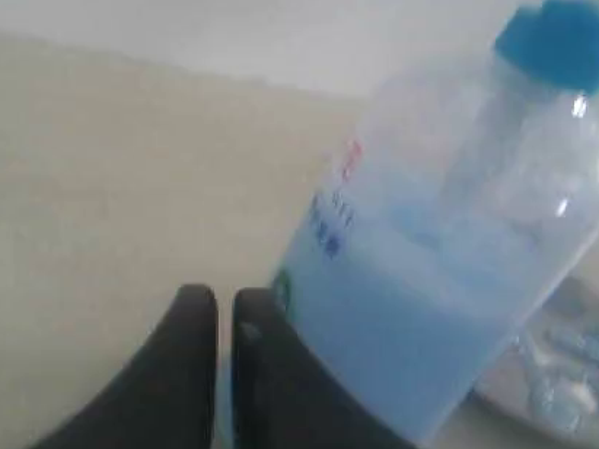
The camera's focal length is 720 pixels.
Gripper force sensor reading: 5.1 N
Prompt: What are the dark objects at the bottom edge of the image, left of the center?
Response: Gripper fingers

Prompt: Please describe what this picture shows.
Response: A blurry view shows two dark gripper fingers beside a tilted, translucent whitish container with a blue cap, against a pale background.

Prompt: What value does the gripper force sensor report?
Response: 5.1 N

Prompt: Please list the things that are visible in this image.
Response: Container with blue cap, dark gripper fingers, pale surface, shiny item

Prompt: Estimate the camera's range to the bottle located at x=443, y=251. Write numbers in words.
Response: Twenty-three centimetres.

